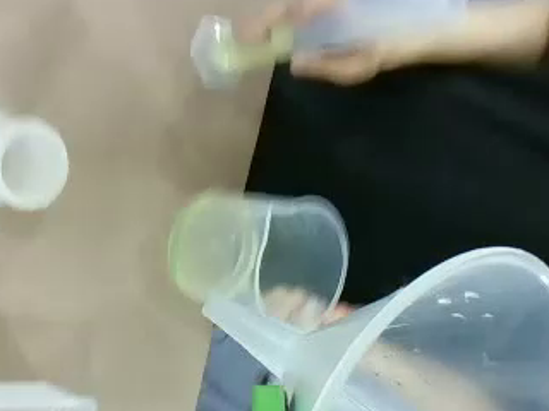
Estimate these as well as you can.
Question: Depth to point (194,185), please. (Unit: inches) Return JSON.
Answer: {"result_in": 25.1}

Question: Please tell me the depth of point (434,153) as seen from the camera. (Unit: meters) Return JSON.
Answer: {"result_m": 0.590}

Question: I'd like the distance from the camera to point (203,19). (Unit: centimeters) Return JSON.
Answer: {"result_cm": 61.7}

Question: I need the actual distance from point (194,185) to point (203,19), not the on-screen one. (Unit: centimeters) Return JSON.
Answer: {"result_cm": 17.2}

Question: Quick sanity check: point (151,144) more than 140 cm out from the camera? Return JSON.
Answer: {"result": false}

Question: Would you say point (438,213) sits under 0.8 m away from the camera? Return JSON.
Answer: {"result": true}

